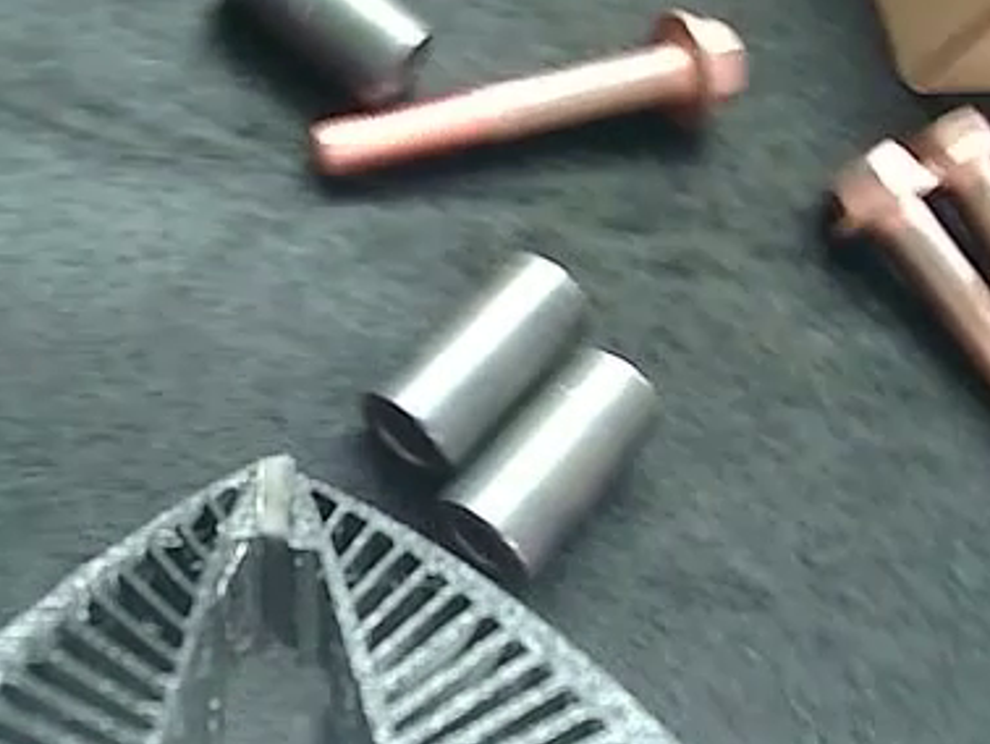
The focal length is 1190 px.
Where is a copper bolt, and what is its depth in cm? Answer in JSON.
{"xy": [881, 189], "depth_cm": 19.9}
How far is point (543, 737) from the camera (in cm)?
9.0
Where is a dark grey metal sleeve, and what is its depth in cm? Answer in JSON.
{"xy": [433, 417], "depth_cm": 16.4}
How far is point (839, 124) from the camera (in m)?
0.215
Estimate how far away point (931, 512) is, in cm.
19.3
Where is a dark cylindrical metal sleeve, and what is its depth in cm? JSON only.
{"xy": [546, 472], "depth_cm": 16.6}
